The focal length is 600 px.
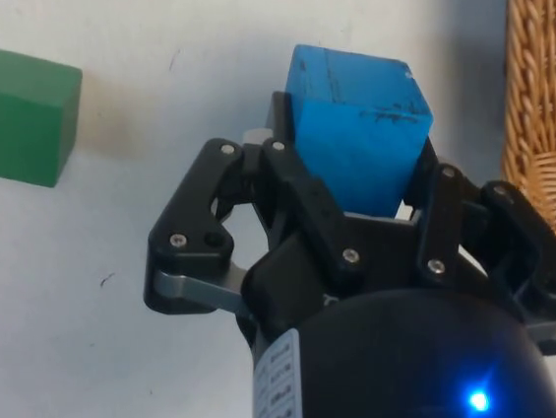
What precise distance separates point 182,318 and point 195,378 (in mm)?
68

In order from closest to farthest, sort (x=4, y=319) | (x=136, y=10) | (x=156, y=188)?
1. (x=136, y=10)
2. (x=156, y=188)
3. (x=4, y=319)

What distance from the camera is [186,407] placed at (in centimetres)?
51.5

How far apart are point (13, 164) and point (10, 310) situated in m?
0.167

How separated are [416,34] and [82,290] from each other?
28.5 cm

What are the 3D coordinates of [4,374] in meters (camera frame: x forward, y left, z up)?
(0.477, 0.217, -0.131)

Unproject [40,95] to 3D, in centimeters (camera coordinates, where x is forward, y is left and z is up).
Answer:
(30.2, 11.9, 5.7)

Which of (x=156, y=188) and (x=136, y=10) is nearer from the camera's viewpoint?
(x=136, y=10)

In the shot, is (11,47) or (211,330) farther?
(211,330)

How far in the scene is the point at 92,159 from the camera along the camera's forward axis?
37.2 centimetres

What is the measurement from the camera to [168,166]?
378 millimetres

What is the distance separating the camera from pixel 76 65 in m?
0.338

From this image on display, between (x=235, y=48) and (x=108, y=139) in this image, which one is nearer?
(x=235, y=48)

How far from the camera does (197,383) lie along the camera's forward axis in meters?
0.497

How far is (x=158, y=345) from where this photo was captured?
470 millimetres

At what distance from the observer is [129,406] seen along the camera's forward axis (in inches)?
20.07

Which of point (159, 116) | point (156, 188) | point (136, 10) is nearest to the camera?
point (136, 10)

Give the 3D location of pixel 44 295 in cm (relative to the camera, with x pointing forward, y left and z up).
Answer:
(43.3, 16.8, -6.2)

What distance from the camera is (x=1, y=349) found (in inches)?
18.15

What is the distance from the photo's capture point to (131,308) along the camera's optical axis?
445 millimetres

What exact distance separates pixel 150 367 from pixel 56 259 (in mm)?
125

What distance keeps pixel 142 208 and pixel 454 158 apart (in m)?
0.205

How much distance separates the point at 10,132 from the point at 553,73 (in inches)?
11.55
